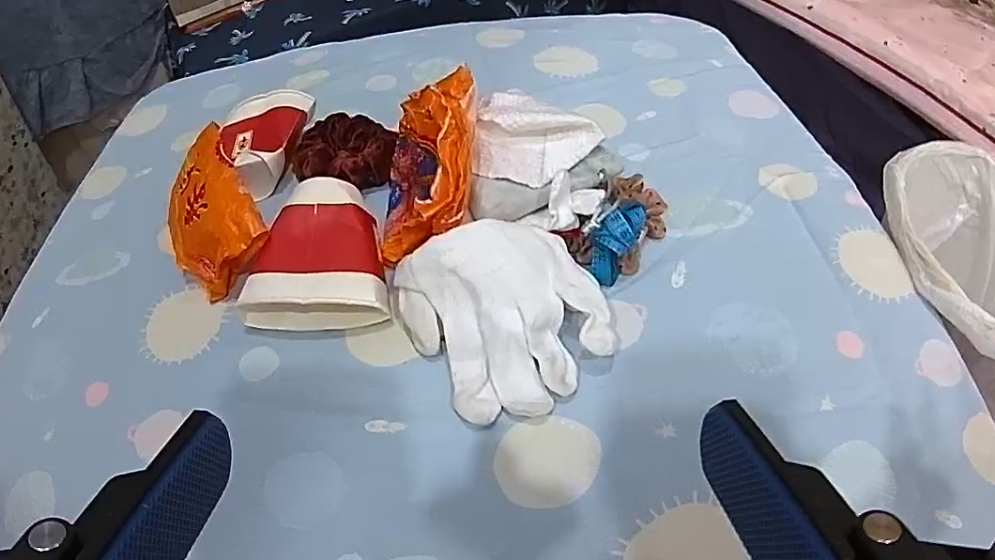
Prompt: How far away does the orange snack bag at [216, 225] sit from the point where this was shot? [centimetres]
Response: 32.7 cm.

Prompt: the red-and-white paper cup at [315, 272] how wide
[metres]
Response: 0.072 m.

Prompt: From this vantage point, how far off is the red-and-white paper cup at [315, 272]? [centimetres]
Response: 31.5 cm.

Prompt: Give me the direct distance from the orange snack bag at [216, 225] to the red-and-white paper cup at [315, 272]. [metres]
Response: 0.073 m.

